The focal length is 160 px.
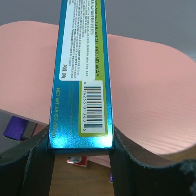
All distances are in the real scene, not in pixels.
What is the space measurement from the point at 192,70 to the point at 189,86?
2.8 centimetres

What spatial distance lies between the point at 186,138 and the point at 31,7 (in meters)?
0.454

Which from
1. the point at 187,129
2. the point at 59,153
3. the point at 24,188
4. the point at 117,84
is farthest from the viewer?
the point at 117,84

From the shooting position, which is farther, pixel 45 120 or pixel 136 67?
pixel 136 67

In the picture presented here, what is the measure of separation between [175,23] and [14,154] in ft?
2.018

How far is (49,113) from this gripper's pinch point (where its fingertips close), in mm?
79

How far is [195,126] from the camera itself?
7.73 inches

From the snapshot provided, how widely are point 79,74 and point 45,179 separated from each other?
0.080 metres

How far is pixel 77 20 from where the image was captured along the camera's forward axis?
6.10 inches

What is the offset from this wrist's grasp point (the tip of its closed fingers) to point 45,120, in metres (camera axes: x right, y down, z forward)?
(-0.055, 0.004, 0.056)

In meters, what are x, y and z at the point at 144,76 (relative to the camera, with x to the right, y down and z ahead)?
(0.067, -0.031, 0.231)

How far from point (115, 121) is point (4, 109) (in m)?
0.153

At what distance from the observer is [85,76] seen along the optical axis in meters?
0.129

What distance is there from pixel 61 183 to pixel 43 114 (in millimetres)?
375

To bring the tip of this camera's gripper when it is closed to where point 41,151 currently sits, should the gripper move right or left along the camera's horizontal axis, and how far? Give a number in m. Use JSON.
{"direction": "left", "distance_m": 0.019}

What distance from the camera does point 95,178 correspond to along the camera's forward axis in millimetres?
494

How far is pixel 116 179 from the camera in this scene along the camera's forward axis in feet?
0.302

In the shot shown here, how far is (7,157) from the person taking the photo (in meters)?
0.069

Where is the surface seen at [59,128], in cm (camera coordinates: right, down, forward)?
(-2.7, 2.2, 11.1)

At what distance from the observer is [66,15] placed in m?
0.157

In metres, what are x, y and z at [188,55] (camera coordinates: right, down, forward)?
(0.390, -0.184, 0.698)

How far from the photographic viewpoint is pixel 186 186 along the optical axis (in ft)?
0.106

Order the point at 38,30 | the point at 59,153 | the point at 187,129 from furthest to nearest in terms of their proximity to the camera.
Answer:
the point at 38,30
the point at 187,129
the point at 59,153

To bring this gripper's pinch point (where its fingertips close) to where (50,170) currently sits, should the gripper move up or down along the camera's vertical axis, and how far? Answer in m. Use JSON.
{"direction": "down", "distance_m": 0.026}

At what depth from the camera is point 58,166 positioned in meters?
0.510

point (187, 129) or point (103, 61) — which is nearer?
point (103, 61)

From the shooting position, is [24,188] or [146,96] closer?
[24,188]
